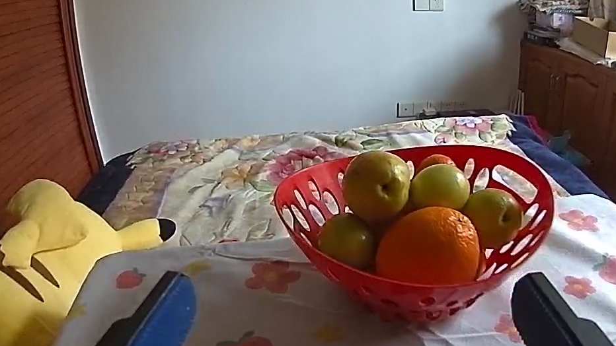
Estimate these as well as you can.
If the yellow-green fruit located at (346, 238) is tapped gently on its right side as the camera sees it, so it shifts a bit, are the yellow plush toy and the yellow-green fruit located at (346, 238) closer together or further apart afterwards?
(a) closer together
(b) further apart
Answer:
(a)
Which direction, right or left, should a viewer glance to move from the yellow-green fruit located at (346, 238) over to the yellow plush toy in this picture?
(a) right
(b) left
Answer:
(b)
